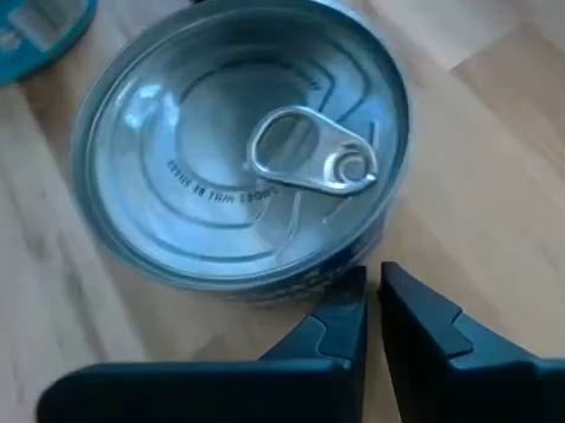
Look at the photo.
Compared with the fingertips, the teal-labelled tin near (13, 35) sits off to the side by thirteen centimetres left.
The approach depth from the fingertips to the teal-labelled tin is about five centimetres.
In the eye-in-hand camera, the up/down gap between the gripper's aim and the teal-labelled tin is seven centimetres up.
